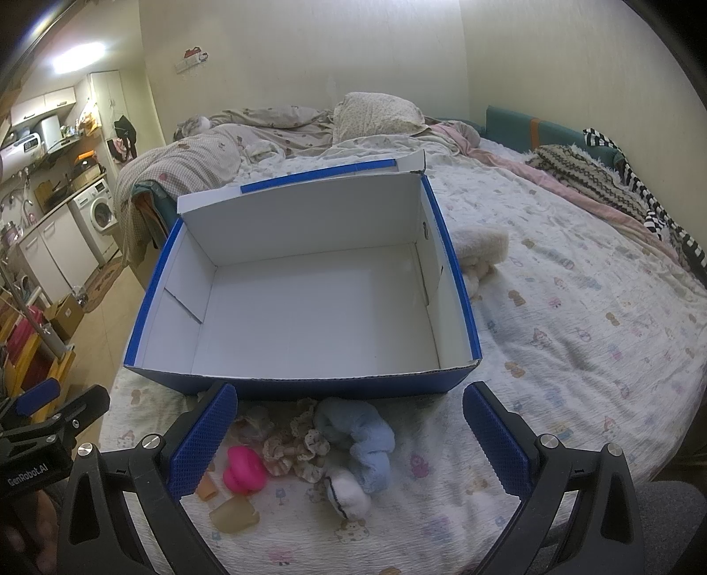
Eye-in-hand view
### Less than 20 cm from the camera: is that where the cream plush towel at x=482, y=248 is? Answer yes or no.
no

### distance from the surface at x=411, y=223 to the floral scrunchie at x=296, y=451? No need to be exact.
approx. 31 cm

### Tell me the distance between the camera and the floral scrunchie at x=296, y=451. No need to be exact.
approx. 21 cm

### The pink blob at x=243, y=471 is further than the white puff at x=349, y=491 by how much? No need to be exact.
approx. 3 cm

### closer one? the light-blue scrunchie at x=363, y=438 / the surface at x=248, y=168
the light-blue scrunchie at x=363, y=438

